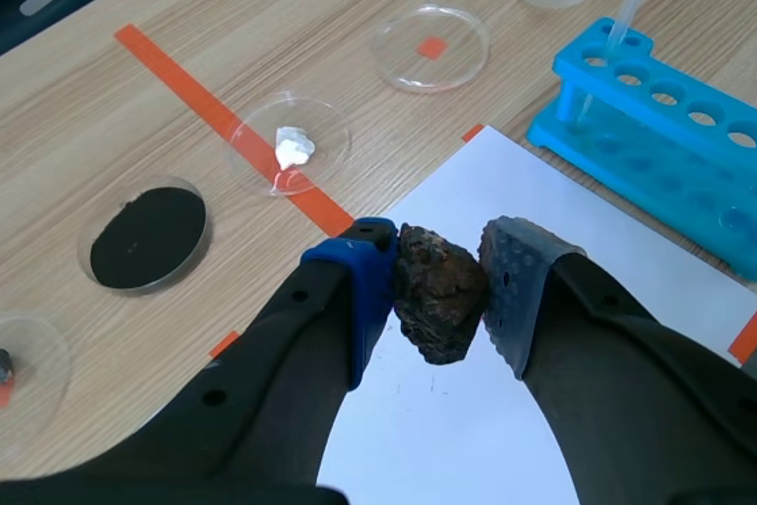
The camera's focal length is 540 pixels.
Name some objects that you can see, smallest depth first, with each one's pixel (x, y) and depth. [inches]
- clear petri dish: [145, 237]; 14.0 in
- black powder: [152, 234]; 14.1 in
- white rock: [293, 146]; 14.5 in
- clear petri dish: [249, 153]; 15.3 in
- clear petri dish: [432, 48]; 16.7 in

